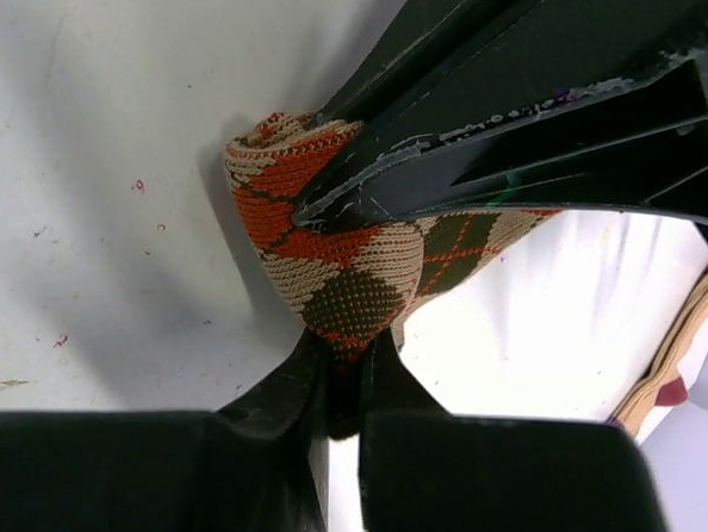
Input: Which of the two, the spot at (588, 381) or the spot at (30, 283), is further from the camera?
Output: the spot at (588, 381)
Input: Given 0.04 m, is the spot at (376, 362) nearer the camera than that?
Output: no
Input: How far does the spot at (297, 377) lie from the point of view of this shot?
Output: around 0.094 m
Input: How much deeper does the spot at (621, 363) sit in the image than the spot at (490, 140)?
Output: around 0.295 m
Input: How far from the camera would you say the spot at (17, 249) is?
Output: around 0.102 m
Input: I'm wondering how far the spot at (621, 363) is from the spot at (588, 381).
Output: around 0.056 m
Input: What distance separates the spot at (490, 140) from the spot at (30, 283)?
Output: around 0.105 m
